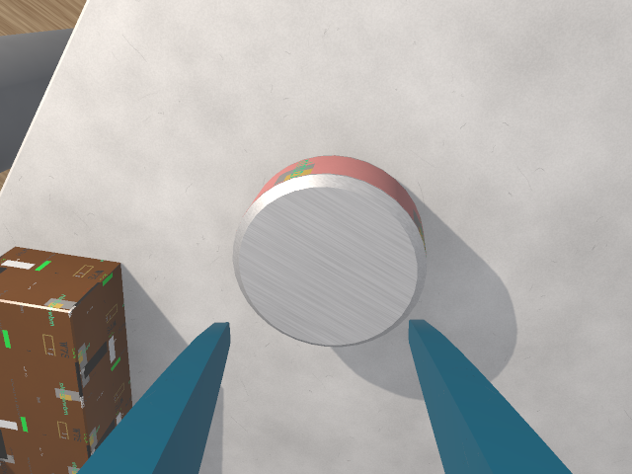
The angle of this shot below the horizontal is 64 deg.
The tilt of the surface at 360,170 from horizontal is 90 deg.
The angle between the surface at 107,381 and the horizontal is 90 deg.
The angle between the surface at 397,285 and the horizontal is 0 deg.
